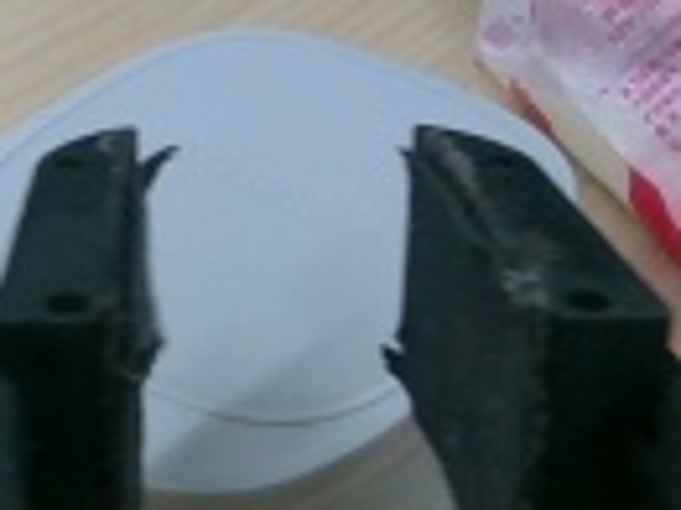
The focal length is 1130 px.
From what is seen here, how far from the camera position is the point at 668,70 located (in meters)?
0.303

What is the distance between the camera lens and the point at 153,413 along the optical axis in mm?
127

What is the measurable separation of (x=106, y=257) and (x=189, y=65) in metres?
0.094

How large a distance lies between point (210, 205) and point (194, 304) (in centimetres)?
1.5

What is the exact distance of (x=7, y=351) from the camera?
7.4 centimetres

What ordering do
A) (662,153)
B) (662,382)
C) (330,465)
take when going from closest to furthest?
(662,382)
(330,465)
(662,153)

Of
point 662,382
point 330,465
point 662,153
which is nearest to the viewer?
point 662,382

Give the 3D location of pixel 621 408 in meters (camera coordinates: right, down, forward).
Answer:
(0.018, 0.010, 0.079)

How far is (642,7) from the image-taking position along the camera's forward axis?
1.025 feet

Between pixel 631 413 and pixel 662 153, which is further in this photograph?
pixel 662 153

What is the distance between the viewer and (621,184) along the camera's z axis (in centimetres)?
31.7

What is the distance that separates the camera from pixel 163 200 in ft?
0.481

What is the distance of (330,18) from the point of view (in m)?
0.415

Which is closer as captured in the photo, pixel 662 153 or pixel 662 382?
pixel 662 382

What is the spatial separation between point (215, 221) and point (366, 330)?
0.024 m

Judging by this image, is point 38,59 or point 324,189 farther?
point 38,59

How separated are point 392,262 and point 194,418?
1.31 inches

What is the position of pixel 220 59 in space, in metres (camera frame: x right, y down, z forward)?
(-0.019, -0.030, 0.172)

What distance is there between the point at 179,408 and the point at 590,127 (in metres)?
0.215

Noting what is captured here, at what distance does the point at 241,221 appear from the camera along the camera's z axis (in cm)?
14.5

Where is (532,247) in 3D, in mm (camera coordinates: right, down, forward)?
(14, -1, 85)

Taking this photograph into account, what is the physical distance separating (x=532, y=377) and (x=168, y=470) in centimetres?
5.7

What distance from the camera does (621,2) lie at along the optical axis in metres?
0.318
